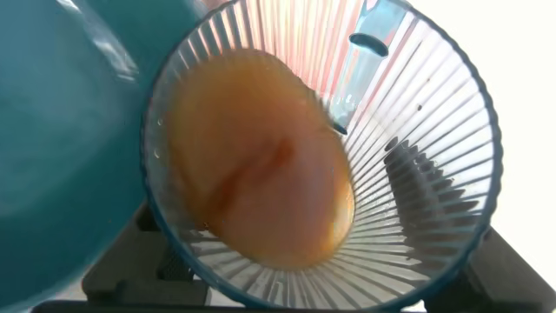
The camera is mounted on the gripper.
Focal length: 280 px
- If you measured straight from the surface at column 138, row 266 to the surface at column 473, row 52 with a ruler, what would you get?
(A) 0.34 m (B) 0.17 m
- A
- Distance from camera to the surface at column 473, row 52: does it exceed 0.59 m?
(A) Yes (B) No
- B
- Seen from the camera, which is farther off, the surface at column 138, row 266 or the surface at column 74, row 237?
(A) the surface at column 138, row 266 (B) the surface at column 74, row 237
- B
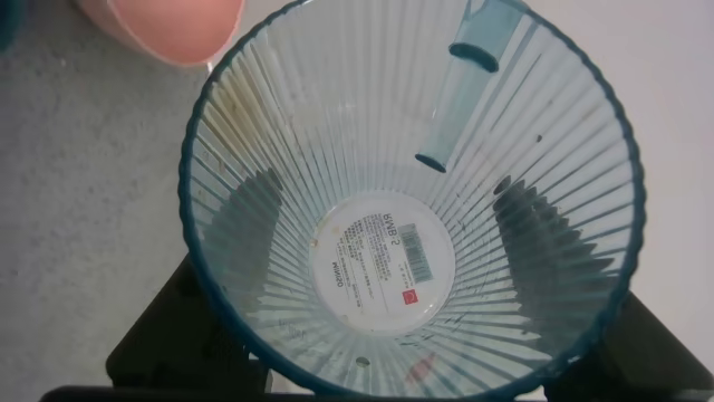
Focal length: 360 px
- If you measured straight from the surface at column 50, row 373 to the surface at column 69, row 24 with a ruler, what would you get?
(A) 0.19 m (B) 0.42 m (C) 0.28 m
- C
- Distance from camera to the surface at column 20, row 356: does it exceed 0.52 m?
(A) No (B) Yes
- A
- Seen from the camera, which is farther off, the surface at column 50, row 373 or the surface at column 56, row 82?
(A) the surface at column 56, row 82 (B) the surface at column 50, row 373
- B
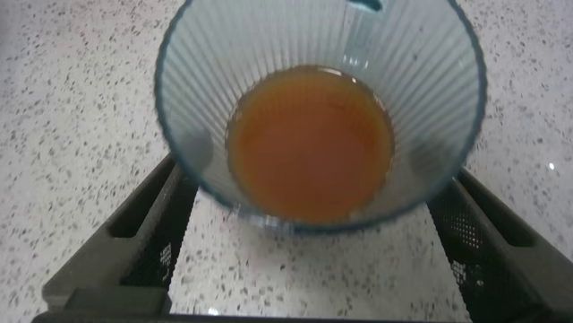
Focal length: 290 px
- If you measured straight from the surface at column 258, row 240 to the surface at column 195, row 308 with a ruler, what would you get?
(A) 0.02 m (B) 0.24 m (C) 0.05 m (D) 0.11 m
- C
- Distance from camera to the surface at column 71, row 216: does it exceed 0.4 m?
(A) Yes (B) No
- B
- Seen from the camera, which is farther off, the surface at column 301, row 48 or the surface at column 195, row 308?
(A) the surface at column 301, row 48 (B) the surface at column 195, row 308
- B
